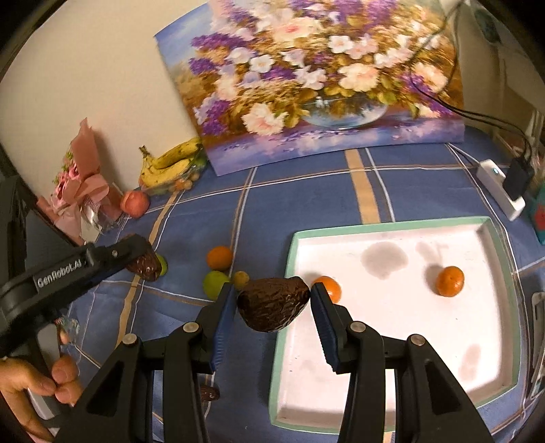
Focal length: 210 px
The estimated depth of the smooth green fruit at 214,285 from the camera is 258 millimeters.
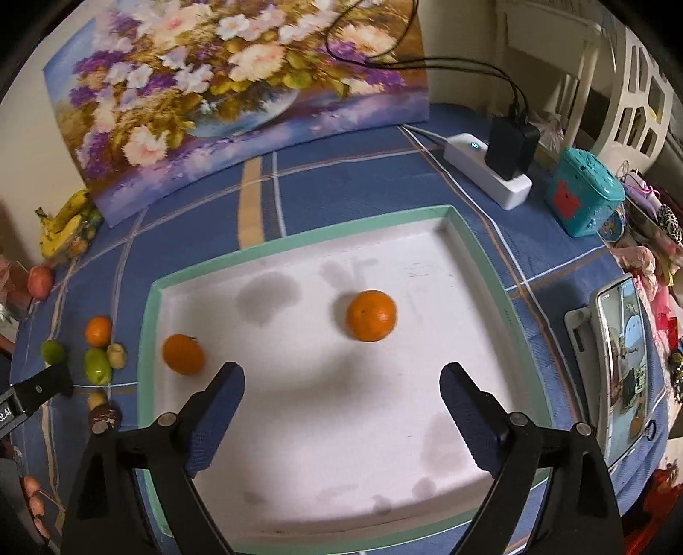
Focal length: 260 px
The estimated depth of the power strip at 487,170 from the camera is 235 millimeters.
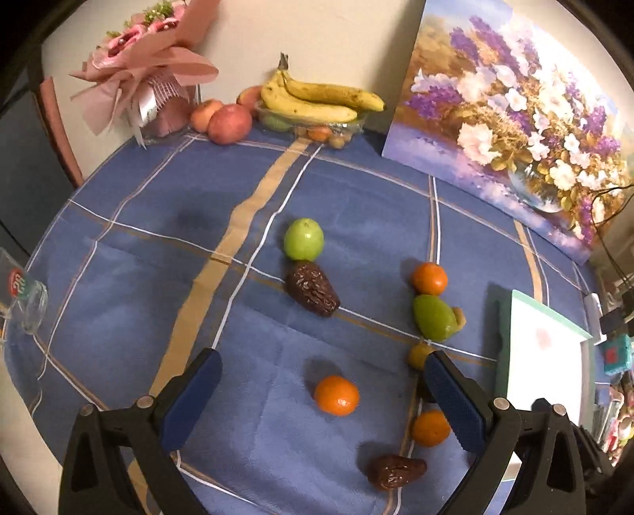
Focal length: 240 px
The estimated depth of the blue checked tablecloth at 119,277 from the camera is 211 millimeters.
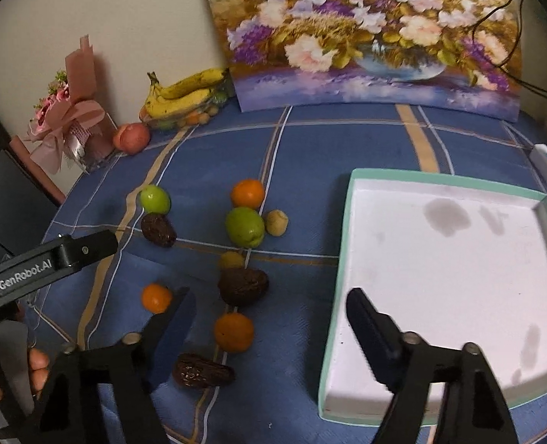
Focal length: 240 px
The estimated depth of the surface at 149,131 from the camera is 475 millimeters.
